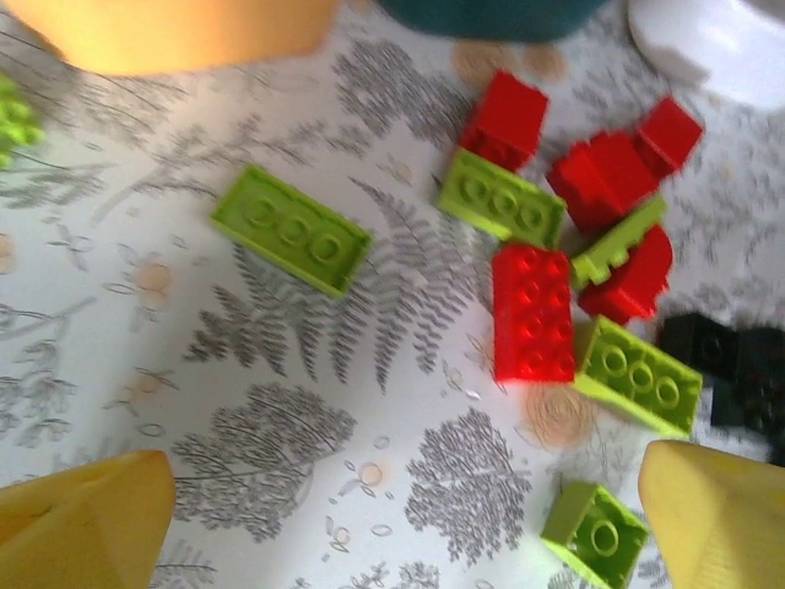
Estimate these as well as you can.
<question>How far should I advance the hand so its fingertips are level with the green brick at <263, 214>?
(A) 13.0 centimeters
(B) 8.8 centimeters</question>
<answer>A</answer>
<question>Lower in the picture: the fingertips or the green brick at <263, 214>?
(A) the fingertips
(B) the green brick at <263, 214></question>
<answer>A</answer>
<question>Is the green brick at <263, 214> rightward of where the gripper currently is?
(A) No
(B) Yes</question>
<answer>A</answer>
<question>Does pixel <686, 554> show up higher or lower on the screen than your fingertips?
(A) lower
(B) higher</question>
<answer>A</answer>
